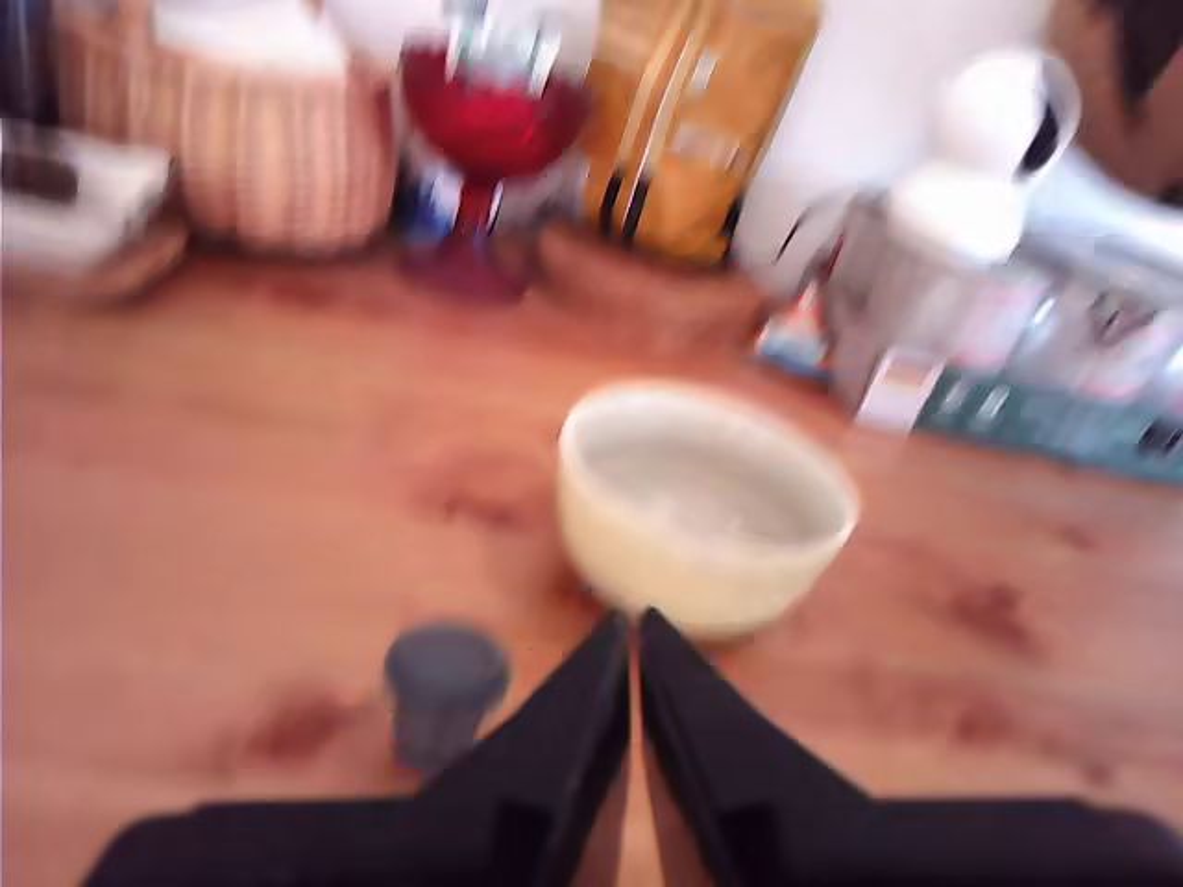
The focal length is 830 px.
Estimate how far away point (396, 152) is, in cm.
59.3
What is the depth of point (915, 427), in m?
0.568
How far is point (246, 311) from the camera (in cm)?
47.9
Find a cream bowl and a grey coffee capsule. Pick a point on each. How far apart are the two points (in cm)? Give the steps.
Cream bowl: at (703, 505), depth: about 38.7 cm
Grey coffee capsule: at (446, 690), depth: about 22.2 cm
Difference across the image: about 9.6 cm
Depth difference = 38.7 - 22.2 = 16.5 cm
Total distance = sqrt(difference across the image^2 + depth difference^2) = sqrt(9.6^2 + 16.5^2) = 19.1 cm
